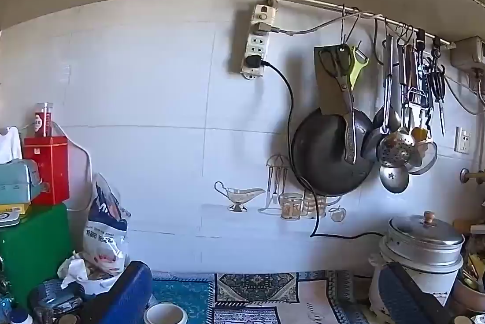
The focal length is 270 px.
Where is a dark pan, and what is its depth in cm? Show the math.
Location: (316, 144)
Edge pixels: (332, 114), (332, 196)
Apparent span = 196 - 114 = 82 px
True span ≈ 20.6 cm
Depth = focal length × true span / apparent span = 270 × 20.6 / 82 = 67.8 cm
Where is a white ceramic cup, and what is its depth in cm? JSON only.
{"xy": [165, 319], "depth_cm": 50.8}
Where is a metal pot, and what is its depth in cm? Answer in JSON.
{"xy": [427, 240], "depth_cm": 55.8}
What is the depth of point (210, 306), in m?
0.676
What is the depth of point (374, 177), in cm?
73.5
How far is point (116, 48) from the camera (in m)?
0.590
